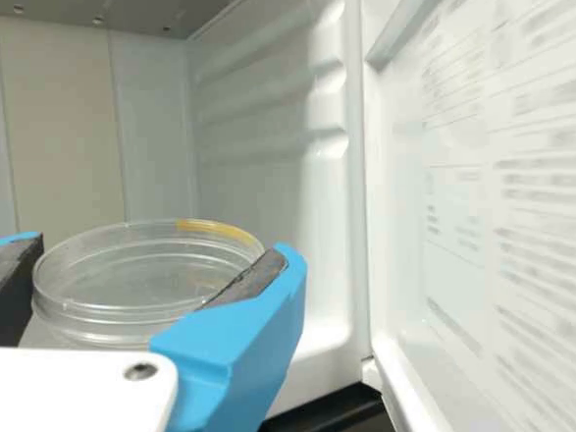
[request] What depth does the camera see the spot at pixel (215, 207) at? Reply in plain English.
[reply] The camera sees the spot at pixel (215, 207) at a depth of 0.437 m.
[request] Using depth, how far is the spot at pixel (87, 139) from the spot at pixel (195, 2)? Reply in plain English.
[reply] The spot at pixel (195, 2) lies at a distance from the spot at pixel (87, 139) of about 0.156 m.
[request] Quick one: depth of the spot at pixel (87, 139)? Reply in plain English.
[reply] The depth of the spot at pixel (87, 139) is 0.401 m.
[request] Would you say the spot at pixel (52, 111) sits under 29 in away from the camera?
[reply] Yes
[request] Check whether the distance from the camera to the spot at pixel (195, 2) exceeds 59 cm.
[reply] No
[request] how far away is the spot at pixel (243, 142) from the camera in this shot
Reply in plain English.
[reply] From the lens, the spot at pixel (243, 142) is about 0.378 m away.
